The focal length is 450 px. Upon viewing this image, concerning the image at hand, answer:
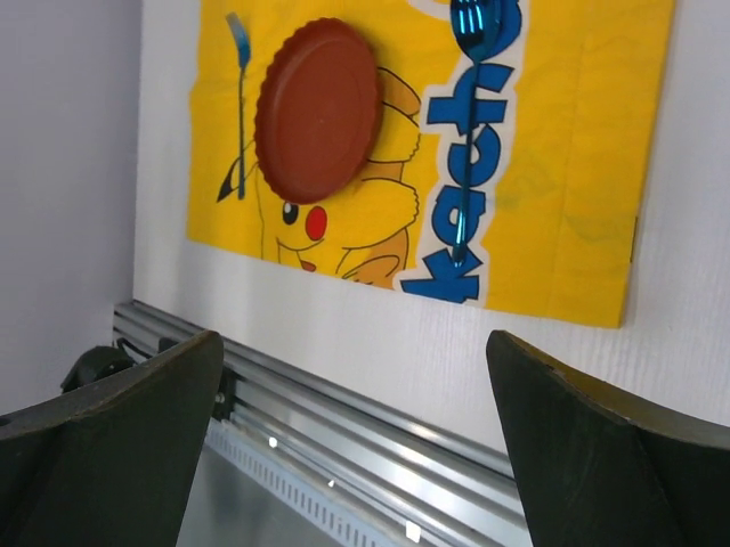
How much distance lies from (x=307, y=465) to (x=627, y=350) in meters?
0.337

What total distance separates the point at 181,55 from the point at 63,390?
0.474 metres

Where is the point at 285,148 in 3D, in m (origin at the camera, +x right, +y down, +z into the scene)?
(-0.084, -0.137, 0.476)

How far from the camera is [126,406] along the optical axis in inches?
3.47

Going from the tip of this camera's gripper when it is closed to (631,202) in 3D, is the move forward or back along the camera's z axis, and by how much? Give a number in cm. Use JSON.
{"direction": "forward", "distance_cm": 11.9}

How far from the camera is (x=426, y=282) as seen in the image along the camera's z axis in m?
0.368

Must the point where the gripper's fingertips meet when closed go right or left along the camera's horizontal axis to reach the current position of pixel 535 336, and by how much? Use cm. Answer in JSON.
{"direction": "right", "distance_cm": 12.2}

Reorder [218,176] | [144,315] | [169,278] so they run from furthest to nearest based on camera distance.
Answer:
[144,315] > [169,278] > [218,176]

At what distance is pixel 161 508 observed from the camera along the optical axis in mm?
104

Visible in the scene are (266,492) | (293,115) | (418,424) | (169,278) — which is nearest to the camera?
(418,424)

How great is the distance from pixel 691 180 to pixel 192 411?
0.916 feet

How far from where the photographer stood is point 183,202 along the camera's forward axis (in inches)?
25.09

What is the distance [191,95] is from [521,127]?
0.485 metres

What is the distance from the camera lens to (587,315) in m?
0.286

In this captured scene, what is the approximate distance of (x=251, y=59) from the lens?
0.518 metres

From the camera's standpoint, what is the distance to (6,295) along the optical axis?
70.3cm

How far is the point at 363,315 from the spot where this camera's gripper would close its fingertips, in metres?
0.268

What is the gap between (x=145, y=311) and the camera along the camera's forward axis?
2.424 feet

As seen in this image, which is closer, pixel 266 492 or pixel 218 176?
pixel 266 492

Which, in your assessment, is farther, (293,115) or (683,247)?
(293,115)

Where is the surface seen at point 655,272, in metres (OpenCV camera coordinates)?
(0.172, -0.003, 0.262)

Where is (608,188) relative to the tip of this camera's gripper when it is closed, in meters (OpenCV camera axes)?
(0.155, -0.075, 0.127)

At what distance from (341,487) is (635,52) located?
42.7 cm

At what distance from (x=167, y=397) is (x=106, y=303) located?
2.720ft

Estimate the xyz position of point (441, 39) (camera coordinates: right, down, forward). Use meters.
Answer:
(0.061, -0.188, 0.351)

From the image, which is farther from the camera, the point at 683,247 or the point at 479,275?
the point at 479,275

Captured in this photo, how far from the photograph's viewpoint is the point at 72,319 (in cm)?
77.8
